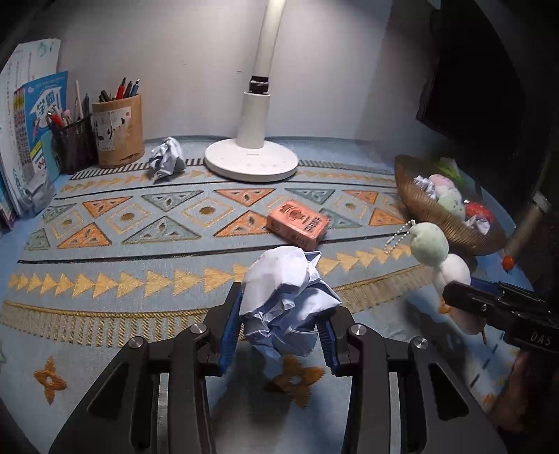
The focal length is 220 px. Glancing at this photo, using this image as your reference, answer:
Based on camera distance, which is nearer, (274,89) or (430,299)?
(430,299)

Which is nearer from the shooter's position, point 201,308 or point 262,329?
point 262,329

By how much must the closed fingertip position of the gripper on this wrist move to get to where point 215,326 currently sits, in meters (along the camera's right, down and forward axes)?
(-0.025, 0.003, -0.051)

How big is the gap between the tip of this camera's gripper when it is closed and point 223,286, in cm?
6.2

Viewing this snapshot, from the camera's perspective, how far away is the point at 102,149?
25.5cm

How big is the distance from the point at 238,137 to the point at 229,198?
15.7 cm

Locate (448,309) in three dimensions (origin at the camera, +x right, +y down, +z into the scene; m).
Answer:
(0.205, 0.091, 0.184)

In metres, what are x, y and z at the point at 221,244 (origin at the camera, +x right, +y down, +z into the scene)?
(-0.055, 0.012, 0.206)

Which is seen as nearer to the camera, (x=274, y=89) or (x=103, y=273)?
(x=103, y=273)

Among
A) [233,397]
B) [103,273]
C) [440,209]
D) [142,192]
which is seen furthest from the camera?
[142,192]

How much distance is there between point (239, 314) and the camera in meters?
0.095

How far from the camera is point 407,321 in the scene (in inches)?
6.68

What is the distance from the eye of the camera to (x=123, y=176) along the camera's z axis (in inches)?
10.66

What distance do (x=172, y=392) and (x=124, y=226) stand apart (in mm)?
215

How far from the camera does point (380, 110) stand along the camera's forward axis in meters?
0.438

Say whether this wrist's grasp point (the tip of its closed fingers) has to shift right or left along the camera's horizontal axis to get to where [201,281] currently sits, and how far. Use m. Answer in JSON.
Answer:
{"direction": "left", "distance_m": 0.063}

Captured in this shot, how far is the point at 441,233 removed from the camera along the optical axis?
5.46 inches

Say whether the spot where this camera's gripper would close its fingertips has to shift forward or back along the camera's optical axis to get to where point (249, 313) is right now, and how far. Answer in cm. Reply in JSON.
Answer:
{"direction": "back", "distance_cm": 4.0}

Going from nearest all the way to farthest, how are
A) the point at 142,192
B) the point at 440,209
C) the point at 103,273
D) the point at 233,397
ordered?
the point at 233,397 → the point at 103,273 → the point at 440,209 → the point at 142,192

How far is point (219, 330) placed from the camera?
0.252 ft

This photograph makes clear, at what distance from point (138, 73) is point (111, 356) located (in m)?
0.440

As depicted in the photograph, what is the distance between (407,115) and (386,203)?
0.356m

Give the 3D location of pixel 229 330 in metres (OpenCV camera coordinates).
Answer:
(-0.019, 0.040, 0.079)

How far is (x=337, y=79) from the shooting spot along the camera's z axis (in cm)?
36.8

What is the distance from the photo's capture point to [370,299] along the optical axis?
0.611 feet

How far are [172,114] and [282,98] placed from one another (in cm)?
22.4

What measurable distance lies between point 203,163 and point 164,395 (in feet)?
1.065
